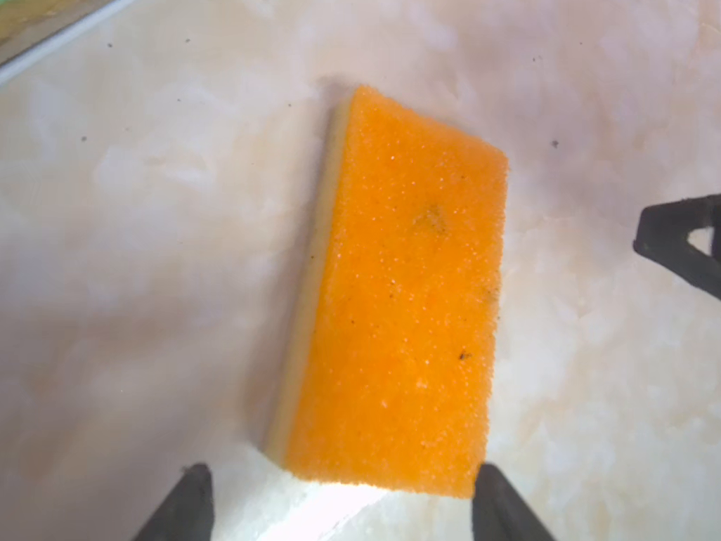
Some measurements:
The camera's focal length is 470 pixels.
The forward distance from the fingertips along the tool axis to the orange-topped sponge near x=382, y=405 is 4.3 centimeters.
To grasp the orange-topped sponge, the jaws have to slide right.
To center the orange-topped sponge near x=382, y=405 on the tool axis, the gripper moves 1.4 centimeters to the right and 2.2 centimeters down.
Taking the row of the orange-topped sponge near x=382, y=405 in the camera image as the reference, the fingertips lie below it.
